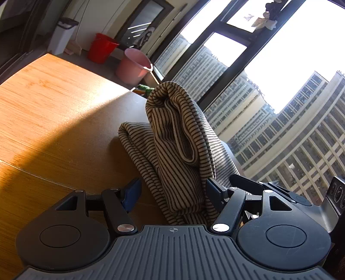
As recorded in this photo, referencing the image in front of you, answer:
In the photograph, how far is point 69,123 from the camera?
0.558 ft

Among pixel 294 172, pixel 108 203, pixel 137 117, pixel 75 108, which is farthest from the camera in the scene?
pixel 294 172

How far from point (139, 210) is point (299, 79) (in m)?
1.28

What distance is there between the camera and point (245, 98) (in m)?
1.15

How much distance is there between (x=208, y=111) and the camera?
1.38 meters

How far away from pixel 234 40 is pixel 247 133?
3.086 ft

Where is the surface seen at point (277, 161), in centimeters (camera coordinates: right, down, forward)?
(69.5, 12.8, 89.7)

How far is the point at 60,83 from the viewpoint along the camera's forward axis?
0.667 feet

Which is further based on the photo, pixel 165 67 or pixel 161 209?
pixel 165 67

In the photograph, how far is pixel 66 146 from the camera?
147 millimetres

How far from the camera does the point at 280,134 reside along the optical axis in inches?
36.06

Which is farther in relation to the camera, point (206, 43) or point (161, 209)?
point (206, 43)

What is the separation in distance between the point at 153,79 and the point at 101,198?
2020 millimetres

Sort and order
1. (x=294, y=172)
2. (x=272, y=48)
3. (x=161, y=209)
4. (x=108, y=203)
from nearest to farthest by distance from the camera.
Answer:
(x=108, y=203)
(x=161, y=209)
(x=294, y=172)
(x=272, y=48)

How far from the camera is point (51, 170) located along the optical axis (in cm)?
11.6

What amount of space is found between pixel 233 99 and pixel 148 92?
86.7 cm

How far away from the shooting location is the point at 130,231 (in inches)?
2.32

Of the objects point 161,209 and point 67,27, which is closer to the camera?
point 161,209

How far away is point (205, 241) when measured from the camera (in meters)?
0.05

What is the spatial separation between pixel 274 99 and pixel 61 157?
1235mm

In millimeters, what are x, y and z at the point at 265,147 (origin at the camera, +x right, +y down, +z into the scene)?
(639, 32, 983)

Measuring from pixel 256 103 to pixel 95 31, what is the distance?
2.04 m

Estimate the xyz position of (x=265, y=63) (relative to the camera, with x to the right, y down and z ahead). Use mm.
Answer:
(753, -642, 1039)
